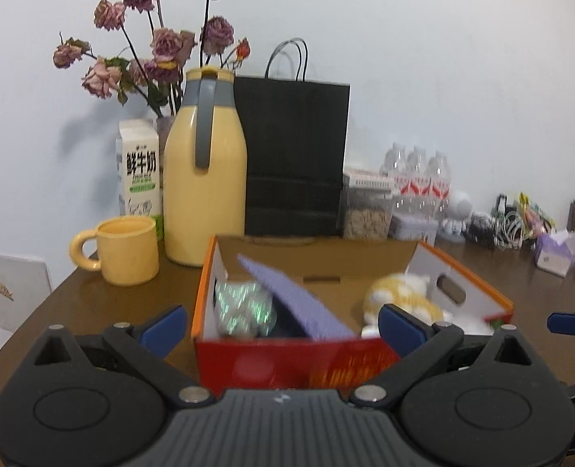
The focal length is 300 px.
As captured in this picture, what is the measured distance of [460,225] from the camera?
0.723 meters

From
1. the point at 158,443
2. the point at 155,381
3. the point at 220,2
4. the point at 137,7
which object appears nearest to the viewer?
the point at 158,443

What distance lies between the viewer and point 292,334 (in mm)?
274

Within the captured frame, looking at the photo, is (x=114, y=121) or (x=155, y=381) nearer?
(x=155, y=381)

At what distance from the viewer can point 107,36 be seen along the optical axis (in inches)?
20.68

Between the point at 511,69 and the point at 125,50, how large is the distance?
3.566ft

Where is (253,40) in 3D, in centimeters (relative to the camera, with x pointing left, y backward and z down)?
(7.6, -58.1, -43.7)

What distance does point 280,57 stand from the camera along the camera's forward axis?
59.9cm

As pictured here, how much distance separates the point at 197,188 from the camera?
0.424 m

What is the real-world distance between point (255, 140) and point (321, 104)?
146 mm

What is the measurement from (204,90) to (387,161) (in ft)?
1.606

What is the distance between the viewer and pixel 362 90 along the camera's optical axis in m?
0.641

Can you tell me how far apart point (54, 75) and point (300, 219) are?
0.753 meters

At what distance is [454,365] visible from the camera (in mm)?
80

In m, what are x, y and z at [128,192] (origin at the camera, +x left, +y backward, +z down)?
(0.288, -0.489, -0.073)

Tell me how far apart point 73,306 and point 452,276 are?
20.07 inches

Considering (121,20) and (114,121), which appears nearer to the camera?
(121,20)

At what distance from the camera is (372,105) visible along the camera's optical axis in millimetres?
656

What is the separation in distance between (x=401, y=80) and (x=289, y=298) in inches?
24.89

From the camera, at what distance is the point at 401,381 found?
0.064 metres

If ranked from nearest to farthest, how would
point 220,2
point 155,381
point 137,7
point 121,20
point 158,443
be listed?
1. point 158,443
2. point 155,381
3. point 137,7
4. point 121,20
5. point 220,2

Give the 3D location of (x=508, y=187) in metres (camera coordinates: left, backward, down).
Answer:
(-0.697, -0.757, -0.143)

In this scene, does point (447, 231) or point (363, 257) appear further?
point (447, 231)
